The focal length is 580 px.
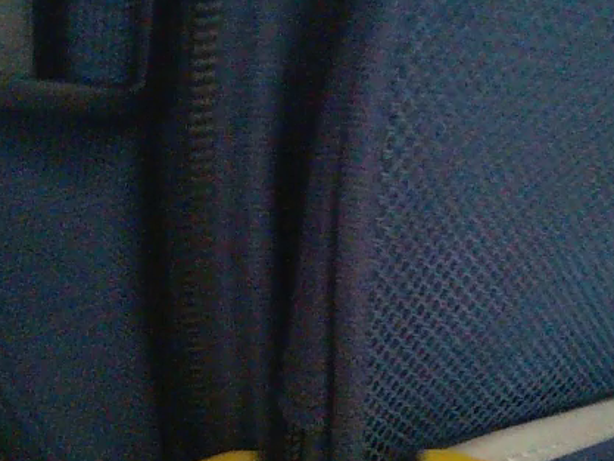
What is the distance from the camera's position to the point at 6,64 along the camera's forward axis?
76mm

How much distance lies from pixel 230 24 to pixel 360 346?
47mm

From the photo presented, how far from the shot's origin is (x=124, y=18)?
78 millimetres

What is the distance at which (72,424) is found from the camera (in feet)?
0.293

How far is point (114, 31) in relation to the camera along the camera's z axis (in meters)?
0.078

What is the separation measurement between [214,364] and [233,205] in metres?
0.025

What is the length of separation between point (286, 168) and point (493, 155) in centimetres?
3.0

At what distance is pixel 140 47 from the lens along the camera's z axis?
79mm

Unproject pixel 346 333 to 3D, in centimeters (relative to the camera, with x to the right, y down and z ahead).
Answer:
(0.6, 1.5, 8.1)

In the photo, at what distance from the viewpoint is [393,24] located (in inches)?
2.87

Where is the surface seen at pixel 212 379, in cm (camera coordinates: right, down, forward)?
(-1.4, 2.3, 8.7)

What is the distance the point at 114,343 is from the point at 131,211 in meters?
0.021

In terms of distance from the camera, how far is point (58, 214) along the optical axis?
0.084 m

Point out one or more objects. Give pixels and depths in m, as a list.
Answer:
- zipper [302, 355]: 0.084 m

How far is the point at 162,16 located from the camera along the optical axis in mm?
77
